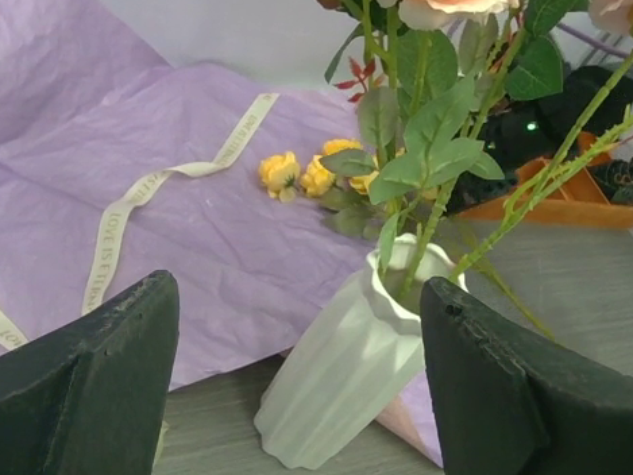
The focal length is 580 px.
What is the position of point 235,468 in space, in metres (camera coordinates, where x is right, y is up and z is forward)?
(-0.067, -0.192, 0.490)

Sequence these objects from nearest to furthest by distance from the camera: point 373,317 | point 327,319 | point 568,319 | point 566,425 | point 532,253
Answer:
point 566,425 < point 373,317 < point 327,319 < point 568,319 < point 532,253

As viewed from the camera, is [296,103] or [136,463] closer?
[136,463]

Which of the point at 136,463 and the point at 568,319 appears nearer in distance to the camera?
the point at 136,463

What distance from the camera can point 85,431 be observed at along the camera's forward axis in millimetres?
87

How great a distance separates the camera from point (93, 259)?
54.2 cm

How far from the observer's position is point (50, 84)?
0.606 meters

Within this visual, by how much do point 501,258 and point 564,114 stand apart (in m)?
0.310

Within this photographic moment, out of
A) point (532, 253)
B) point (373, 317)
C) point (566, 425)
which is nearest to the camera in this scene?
point (566, 425)

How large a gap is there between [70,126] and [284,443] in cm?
42.1

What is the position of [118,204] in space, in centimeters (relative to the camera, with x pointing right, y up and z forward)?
(-20.0, 3.4, 58.3)

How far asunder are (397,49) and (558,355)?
0.651 ft

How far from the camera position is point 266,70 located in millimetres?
832

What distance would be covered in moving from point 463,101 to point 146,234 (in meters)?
0.392

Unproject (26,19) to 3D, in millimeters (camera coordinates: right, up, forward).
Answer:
(-292, 219, 569)

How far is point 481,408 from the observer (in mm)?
98

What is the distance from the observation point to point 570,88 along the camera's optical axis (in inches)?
19.72

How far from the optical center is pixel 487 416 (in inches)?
3.73

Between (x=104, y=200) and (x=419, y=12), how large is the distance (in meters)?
0.441

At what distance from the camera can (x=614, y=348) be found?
29.49 inches

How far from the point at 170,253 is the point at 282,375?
0.612 feet

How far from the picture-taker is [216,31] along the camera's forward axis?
0.753 m

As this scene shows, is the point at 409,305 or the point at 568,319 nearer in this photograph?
the point at 409,305
